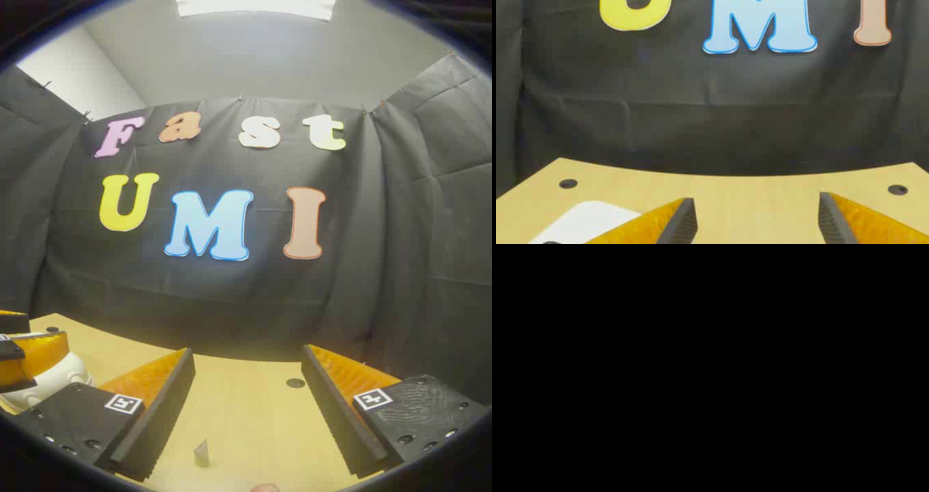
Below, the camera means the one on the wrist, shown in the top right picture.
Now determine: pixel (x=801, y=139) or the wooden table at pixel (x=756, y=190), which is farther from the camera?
pixel (x=801, y=139)
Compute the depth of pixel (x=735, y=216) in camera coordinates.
613 mm
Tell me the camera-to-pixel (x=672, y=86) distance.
1034 mm
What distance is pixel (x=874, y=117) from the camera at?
953 mm
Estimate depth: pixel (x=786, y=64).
956 mm
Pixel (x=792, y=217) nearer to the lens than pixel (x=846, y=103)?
yes
